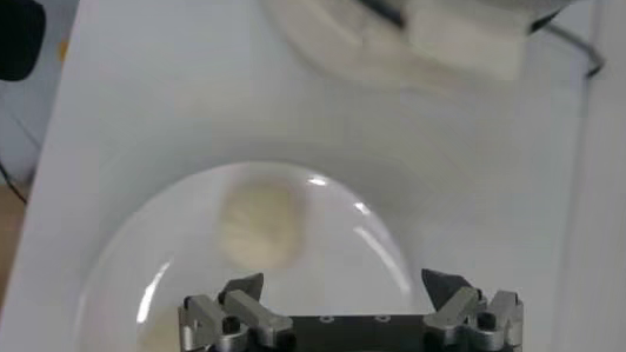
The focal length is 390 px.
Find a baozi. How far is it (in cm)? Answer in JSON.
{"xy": [260, 219], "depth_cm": 38.0}
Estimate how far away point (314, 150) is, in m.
0.41
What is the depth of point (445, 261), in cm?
44.7
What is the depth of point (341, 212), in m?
0.40
